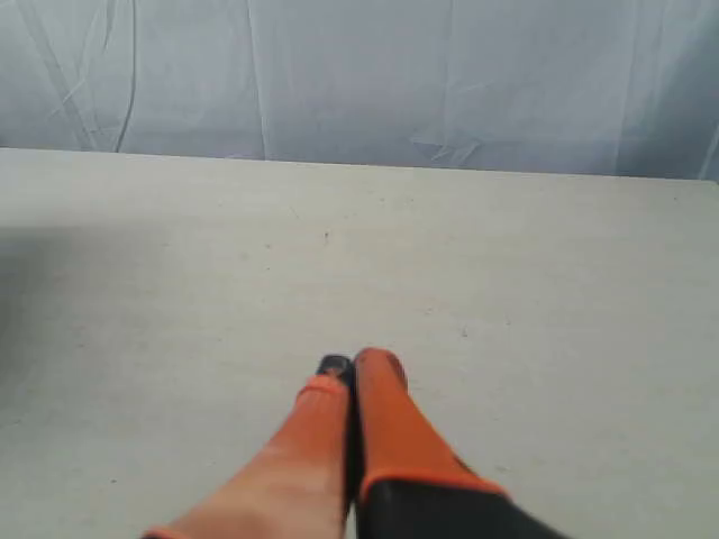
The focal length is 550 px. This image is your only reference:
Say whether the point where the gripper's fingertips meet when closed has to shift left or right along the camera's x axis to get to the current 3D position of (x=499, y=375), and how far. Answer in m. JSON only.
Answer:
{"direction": "right", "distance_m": 0.097}

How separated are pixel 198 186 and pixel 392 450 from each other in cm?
59.0

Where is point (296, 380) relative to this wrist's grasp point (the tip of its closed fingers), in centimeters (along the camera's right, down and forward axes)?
(-4.1, 5.9, 25.5)

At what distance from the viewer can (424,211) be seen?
0.58m

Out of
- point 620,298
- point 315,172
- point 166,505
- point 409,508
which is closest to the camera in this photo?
point 409,508

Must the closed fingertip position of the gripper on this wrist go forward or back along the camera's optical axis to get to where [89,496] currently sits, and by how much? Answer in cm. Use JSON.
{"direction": "forward", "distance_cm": 18.2}

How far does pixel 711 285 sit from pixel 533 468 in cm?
26.5

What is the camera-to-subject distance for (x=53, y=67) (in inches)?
28.73

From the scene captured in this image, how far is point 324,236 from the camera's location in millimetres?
538

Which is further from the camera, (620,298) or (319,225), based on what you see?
(319,225)

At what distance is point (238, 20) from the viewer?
26.66 inches

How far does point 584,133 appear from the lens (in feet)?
2.30

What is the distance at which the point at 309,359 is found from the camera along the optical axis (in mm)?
392

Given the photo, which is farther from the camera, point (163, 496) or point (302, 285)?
point (302, 285)

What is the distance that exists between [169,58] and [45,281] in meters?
0.36

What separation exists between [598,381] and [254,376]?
23.2cm

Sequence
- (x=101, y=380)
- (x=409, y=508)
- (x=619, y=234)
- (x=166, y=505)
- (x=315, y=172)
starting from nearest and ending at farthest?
(x=409, y=508), (x=166, y=505), (x=101, y=380), (x=619, y=234), (x=315, y=172)

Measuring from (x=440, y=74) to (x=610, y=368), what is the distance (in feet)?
1.40

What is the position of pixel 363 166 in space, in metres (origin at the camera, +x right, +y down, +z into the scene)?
(0.007, -0.097, 0.679)

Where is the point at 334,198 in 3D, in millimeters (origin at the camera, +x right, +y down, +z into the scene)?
(-26, -52, 608)

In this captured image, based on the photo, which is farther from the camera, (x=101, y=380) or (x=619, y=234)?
(x=619, y=234)

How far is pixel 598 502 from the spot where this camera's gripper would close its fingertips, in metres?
0.25

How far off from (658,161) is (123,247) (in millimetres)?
640

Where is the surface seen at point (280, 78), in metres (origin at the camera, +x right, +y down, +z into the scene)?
(-0.099, -0.214, 0.708)

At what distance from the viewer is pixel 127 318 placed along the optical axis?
1.415 ft

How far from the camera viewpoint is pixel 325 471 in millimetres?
72

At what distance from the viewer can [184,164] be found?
68.4 centimetres
